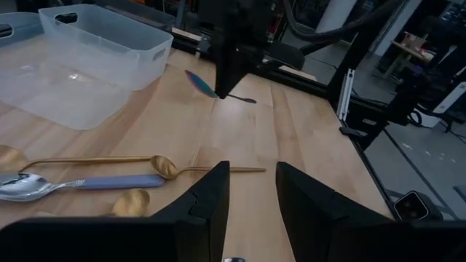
To tap the lilac handle on the edge nearest to the gripper, which edge should the gripper aim for, right or left as seen by the camera?
=> right
If the image is turned a quarter turn counterclockwise, does the silver spoon at <25, 186> end up higher or lower than the lilac handle?
=> lower
